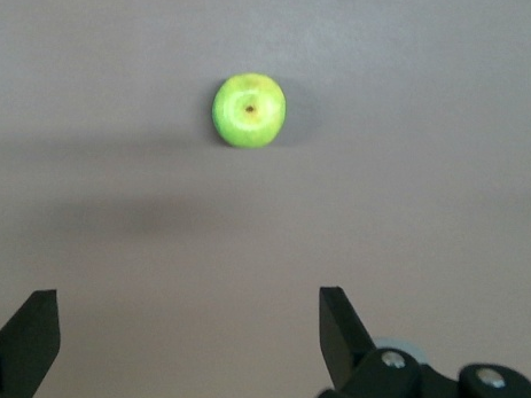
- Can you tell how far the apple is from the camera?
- Looks like 44.2 centimeters.
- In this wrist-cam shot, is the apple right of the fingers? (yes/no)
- Yes
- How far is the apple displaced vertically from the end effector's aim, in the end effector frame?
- I'd say 5.7 centimeters up.
